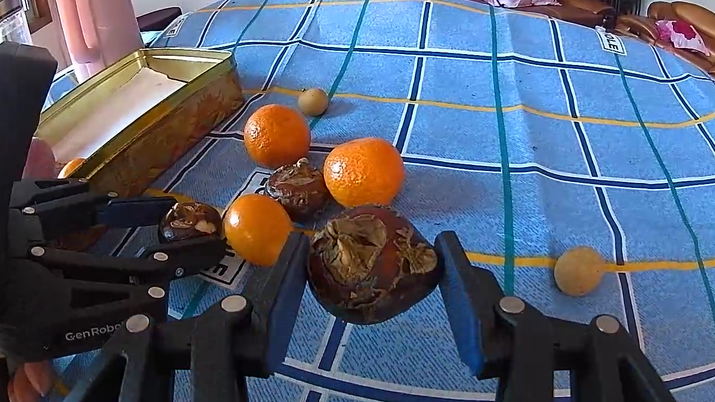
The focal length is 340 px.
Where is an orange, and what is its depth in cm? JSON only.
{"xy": [364, 172], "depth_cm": 18.2}
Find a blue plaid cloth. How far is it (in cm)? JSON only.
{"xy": [628, 154], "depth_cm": 22.2}
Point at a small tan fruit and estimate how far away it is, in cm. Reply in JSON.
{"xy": [312, 100], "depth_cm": 28.0}
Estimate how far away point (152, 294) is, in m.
0.102
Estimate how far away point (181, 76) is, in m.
0.349
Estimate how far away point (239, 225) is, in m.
0.157
